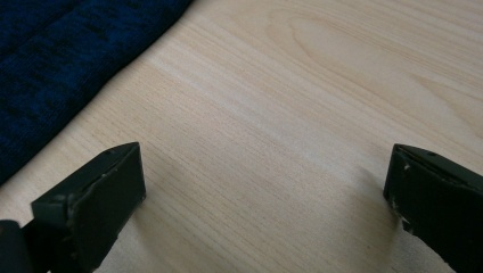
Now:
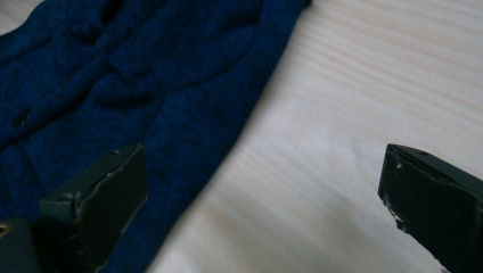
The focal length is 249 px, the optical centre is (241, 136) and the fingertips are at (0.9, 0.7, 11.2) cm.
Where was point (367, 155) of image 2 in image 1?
[301, 29]
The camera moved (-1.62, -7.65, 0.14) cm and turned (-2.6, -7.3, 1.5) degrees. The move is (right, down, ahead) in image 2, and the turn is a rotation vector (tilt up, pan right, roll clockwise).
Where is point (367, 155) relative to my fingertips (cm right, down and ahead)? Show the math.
Match in image 1: (301, 29)
Lens distortion: small
Corrected for the turn = (301, 29) rotated by (2.6, 7.3, -1.5) degrees = (334, 9)
Parallax in y = 9 - 155 = -146 px
Pixels from centre = 9 - 136 = -127 px
Depth = (focal length · move down - pixels from centre · move ahead) / parallax = (249 · (-7.65) - (-127) · 0.14) / (-146) = (-1904.85 - (-17.78)) / (-146) = -1887.07 / (-146) = 12.9 cm
Right of the camera = (x - centre x) · depth / focal length = (367 - 241) · 12.9 / 249 = 6.5 cm
Down from the camera = (y - centre y) · depth / focal length = (155 - 136) · 12.9 / 249 = 1.0 cm
From the fingertips = (right, down, depth) - fingertips = (6.5, 1.0, 12.9) - (0.9, 0.7, 11.2) = (5.6, 0.3, 1.7) cm
Would closing now pinch that exact spot? no
